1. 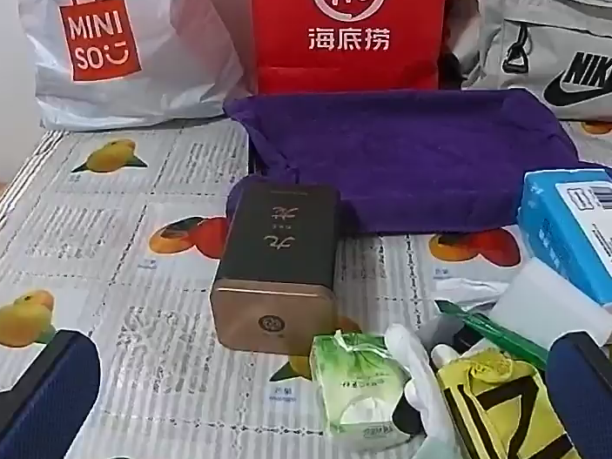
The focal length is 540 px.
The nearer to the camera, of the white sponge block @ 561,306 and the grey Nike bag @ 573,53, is the white sponge block.
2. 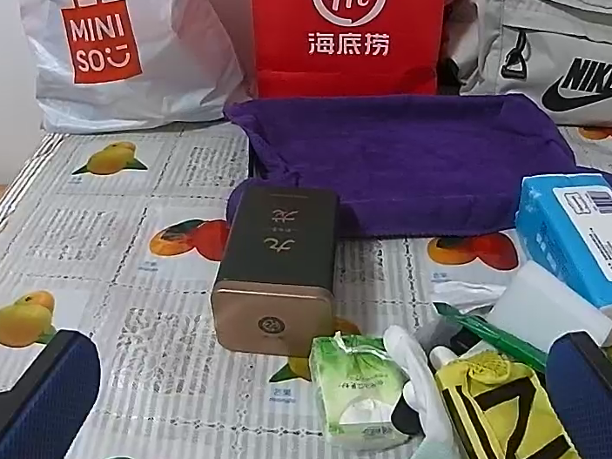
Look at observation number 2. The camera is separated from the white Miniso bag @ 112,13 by 19.9 inches.
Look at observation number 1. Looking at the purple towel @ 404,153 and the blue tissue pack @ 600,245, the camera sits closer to the blue tissue pack.
